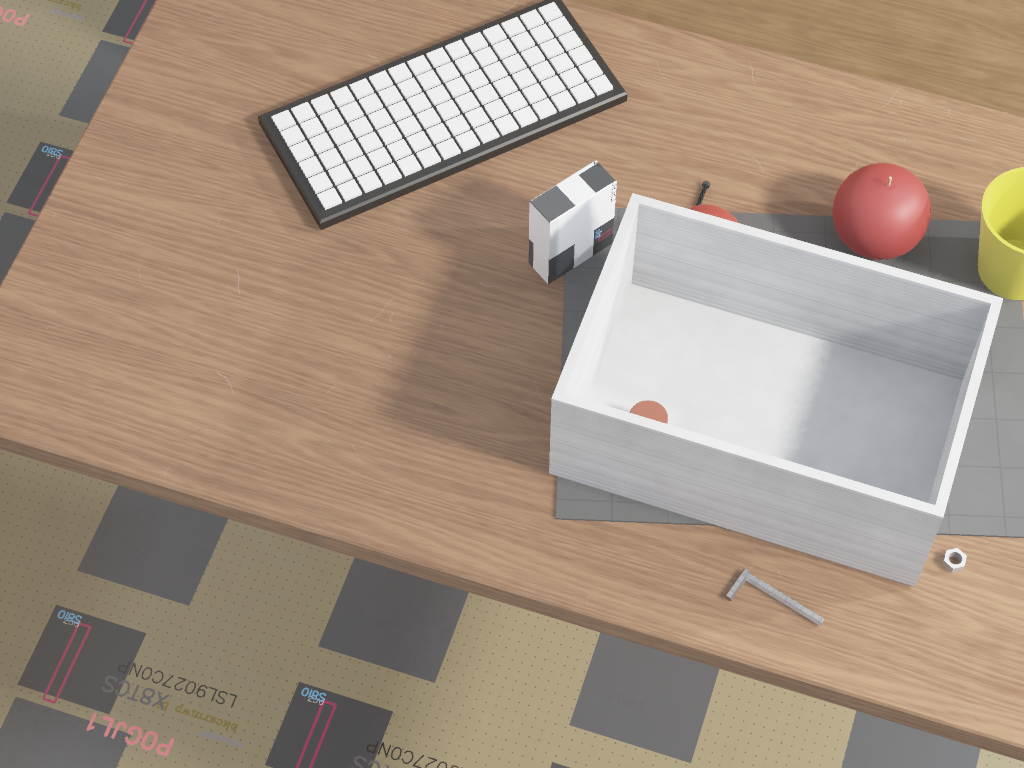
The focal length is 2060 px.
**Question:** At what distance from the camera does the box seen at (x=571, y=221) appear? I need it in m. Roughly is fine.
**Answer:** About 1.7 metres.

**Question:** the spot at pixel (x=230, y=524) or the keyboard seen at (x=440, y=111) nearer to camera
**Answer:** The keyboard seen at (x=440, y=111).

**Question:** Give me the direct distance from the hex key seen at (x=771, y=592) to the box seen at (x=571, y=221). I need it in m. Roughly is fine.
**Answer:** About 0.3 metres.

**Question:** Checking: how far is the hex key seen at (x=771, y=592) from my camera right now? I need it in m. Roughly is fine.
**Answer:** About 1.6 metres.

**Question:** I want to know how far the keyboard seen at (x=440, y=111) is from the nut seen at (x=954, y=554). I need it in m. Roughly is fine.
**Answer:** About 0.6 metres.

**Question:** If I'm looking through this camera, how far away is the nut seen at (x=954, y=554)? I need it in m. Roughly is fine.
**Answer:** About 1.6 metres.

